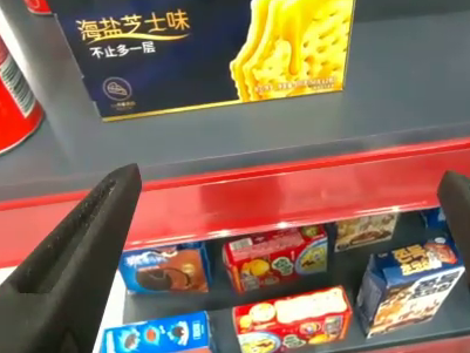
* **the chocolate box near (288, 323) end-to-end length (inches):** 6
